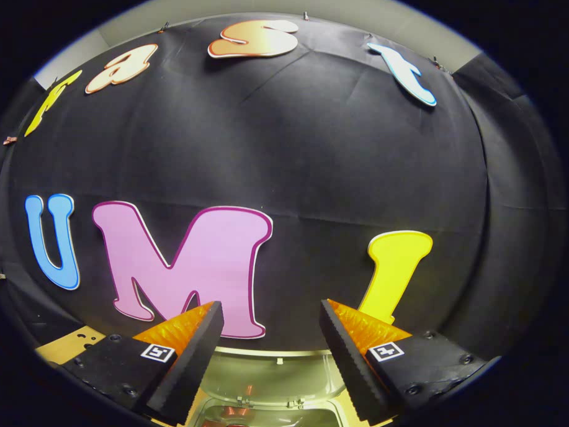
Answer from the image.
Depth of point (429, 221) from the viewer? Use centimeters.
31.4 cm
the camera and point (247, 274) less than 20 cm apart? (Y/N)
N
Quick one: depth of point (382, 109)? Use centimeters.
28.8 cm
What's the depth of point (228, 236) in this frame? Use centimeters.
28.2 cm
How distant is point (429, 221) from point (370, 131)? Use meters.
0.224 m
